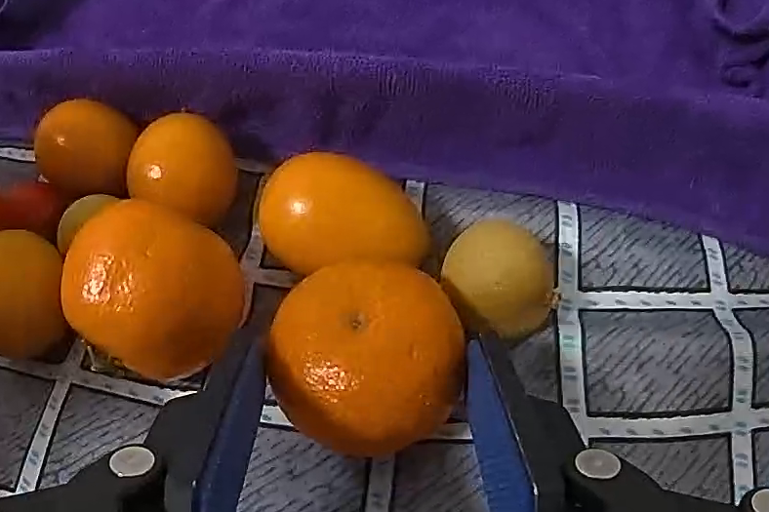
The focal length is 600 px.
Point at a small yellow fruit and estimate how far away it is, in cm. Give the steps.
Position in the image: (497, 274)
Edge pixels: (469, 226), (534, 331)
Size in the image = √((534 − 469)² + (331 − 226)²) = 123 px
Real size ≈ 2.8 cm
Depth = focal length × real size / size in the image = 600 × 2.8 / 123 = 13.7 cm
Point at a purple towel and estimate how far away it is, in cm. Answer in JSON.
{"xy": [491, 10], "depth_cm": 21.5}
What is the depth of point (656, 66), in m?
0.19
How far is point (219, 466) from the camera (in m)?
0.08
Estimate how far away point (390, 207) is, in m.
0.14
